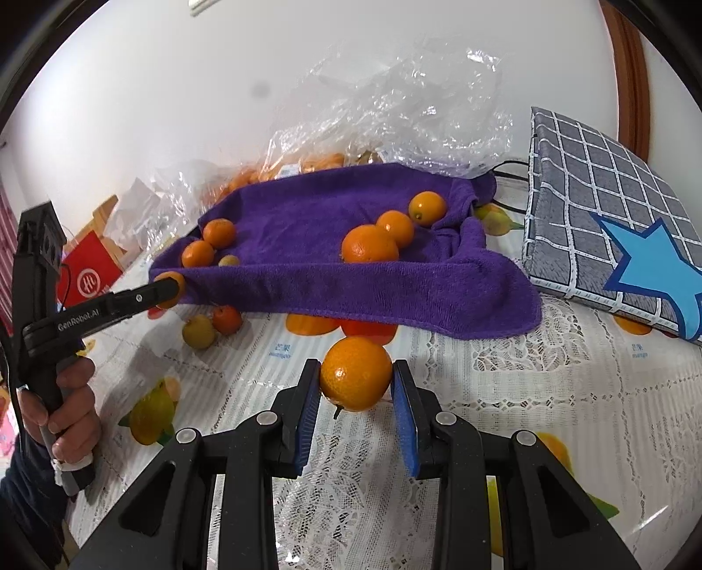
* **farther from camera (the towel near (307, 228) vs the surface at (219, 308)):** The towel near (307, 228).
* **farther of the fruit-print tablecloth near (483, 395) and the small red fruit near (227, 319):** The small red fruit.
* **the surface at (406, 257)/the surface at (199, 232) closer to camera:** The surface at (406, 257).
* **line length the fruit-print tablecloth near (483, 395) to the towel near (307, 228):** 23.8 centimeters.
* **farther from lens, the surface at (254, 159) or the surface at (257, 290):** The surface at (254, 159).
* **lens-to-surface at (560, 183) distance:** 19.5 centimeters.
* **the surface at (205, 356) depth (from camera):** 18.7 centimeters.
